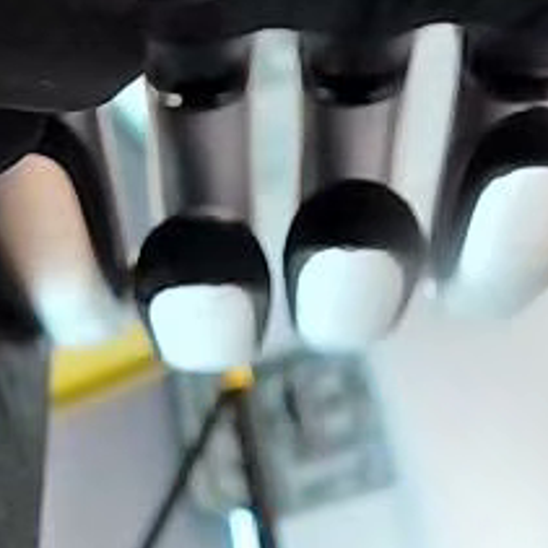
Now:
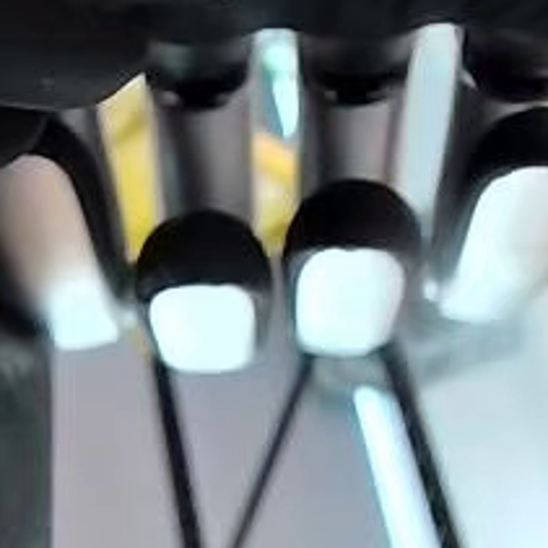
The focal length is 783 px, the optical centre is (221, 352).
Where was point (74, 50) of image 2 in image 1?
on the gripper
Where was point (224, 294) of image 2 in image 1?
moved
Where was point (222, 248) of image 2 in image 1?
on the gripper
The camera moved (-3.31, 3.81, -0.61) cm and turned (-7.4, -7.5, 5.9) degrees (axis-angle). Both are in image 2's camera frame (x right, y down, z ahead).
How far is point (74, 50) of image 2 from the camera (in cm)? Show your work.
Same point in image 1: it moves with the camera, so can't triangulate
Estimated depth ≈ 6.1 cm
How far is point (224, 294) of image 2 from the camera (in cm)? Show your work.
Same point in image 1: it moved, so can't triangulate
Estimated depth ≈ 11.0 cm
